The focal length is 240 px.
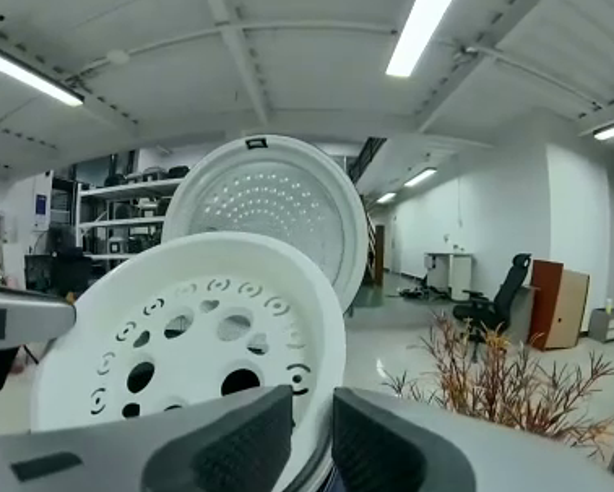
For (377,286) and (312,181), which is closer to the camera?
(312,181)

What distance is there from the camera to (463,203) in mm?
3655

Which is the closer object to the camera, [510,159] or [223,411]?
[223,411]

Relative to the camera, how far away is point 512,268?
2.12 meters

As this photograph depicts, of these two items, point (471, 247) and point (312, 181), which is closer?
point (312, 181)

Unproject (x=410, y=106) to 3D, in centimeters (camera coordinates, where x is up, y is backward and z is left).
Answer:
(175.2, -271.1, -125.2)

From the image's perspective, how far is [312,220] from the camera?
0.28 metres

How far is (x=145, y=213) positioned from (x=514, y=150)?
483.1 cm

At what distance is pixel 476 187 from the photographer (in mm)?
3329

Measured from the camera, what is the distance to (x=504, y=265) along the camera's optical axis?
2.73 meters

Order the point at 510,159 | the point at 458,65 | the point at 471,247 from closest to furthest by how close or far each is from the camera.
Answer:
the point at 458,65, the point at 510,159, the point at 471,247

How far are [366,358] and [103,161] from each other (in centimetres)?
856.4

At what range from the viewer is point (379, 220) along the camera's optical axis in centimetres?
541.1

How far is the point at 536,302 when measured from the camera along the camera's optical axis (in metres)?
2.10

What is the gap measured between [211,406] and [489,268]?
3965 millimetres

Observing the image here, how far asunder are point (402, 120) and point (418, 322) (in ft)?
9.23

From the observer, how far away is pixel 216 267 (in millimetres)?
184

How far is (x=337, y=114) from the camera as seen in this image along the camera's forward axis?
3013 millimetres

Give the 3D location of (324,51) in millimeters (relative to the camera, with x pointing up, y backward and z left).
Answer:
(1779, -1936, -140)

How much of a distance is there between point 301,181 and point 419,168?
4.86 meters

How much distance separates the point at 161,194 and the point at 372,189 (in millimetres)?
4028

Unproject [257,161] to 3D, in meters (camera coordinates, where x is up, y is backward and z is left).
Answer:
(0.106, -0.298, 0.062)

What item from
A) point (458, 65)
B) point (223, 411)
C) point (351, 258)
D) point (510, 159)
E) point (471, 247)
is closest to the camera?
point (223, 411)
